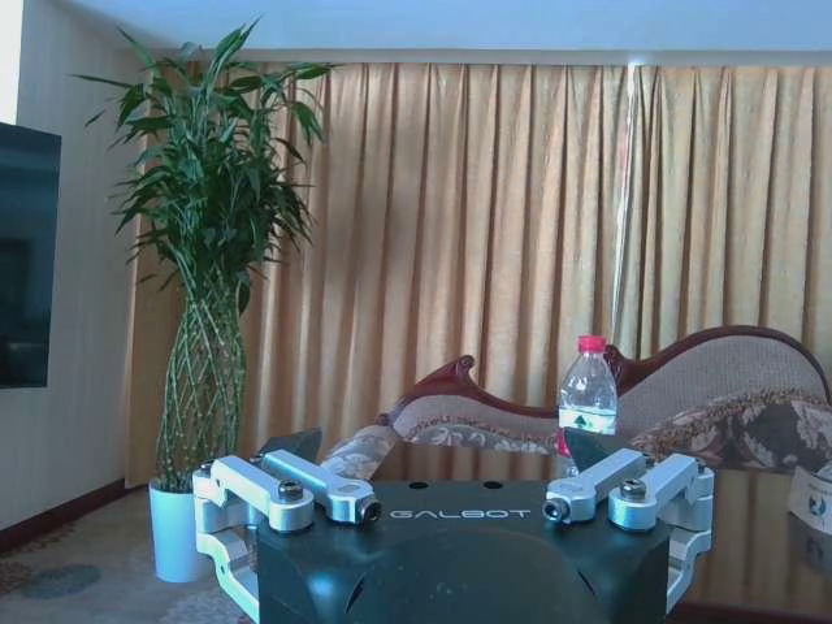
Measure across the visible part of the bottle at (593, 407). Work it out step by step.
Actual span ≈ 6.5 cm
Opposite edges: (559, 406), (616, 408)
Span in pixels = √((616 - 559)² + (408 - 406)²) = 57 px
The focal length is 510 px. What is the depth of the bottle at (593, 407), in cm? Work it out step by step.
Distance = focal length · actual span / span in pixels = 510 · 6.5 / 57 = 58.2 cm
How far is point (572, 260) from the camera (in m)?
2.504
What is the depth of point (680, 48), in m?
2.226
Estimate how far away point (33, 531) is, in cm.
213.0
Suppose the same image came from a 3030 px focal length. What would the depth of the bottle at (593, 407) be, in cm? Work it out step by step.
Distance = focal length · actual span / span in pixels = 3030 · 6.5 / 57 = 345.5 cm
